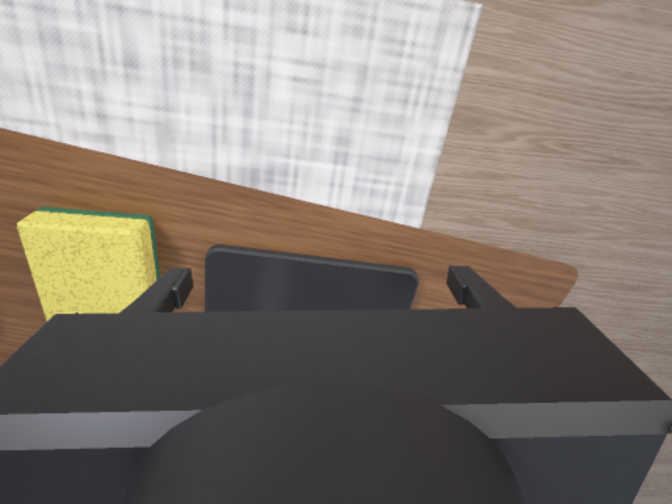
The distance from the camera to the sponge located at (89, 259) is 240 millimeters.
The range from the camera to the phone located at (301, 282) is 274 millimeters.
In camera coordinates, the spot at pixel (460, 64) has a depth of 218 millimeters.
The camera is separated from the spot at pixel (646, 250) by 1364 millimeters.
